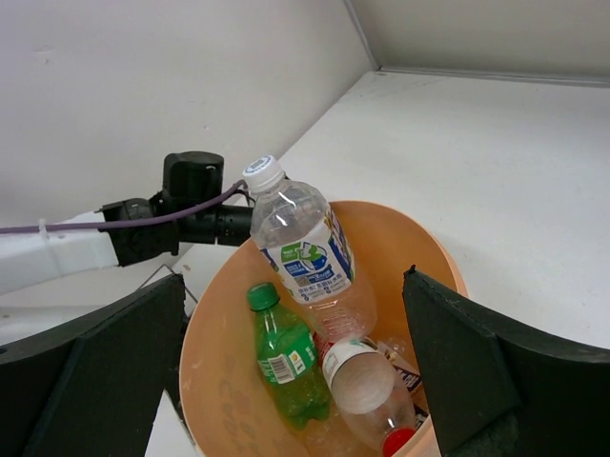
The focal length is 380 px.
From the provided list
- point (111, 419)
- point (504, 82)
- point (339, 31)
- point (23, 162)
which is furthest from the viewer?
point (339, 31)

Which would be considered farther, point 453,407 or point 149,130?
point 149,130

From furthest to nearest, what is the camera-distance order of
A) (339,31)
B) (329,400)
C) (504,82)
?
(339,31) → (504,82) → (329,400)

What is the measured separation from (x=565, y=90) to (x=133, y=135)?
779 mm

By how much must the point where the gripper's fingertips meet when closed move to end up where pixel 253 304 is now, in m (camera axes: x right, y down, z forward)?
(-0.049, 0.054, 0.228)

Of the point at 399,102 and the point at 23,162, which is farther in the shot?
the point at 399,102

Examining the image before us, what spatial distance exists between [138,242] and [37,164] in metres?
0.35

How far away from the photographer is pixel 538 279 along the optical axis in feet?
1.51

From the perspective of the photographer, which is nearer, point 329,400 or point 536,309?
point 329,400

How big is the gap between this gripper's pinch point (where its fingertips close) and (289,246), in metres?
0.16

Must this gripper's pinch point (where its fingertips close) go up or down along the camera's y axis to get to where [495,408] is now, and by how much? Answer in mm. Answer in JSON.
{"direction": "down", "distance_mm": 17}

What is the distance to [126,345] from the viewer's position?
100mm

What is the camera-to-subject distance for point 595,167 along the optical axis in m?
0.52

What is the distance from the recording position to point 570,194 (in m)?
0.51

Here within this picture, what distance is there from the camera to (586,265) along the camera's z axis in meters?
0.45

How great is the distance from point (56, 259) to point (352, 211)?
33.1cm

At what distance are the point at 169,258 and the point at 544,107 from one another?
0.79 m

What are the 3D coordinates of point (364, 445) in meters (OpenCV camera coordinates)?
(0.056, 0.209, 0.365)

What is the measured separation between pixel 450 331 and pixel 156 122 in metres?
0.77

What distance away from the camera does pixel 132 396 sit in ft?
0.34

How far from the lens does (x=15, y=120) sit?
0.61m

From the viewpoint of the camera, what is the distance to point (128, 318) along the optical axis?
102 mm

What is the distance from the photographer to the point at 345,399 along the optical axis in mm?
348

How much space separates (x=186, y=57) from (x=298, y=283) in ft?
2.00

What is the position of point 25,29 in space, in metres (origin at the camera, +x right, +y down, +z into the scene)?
(-0.446, -0.320, 0.591)

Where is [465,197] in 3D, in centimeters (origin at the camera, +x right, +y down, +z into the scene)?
(24.8, -5.3, 58.7)

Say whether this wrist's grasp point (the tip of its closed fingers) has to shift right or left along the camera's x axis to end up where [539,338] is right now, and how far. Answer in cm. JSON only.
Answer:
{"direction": "right", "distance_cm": 5.4}
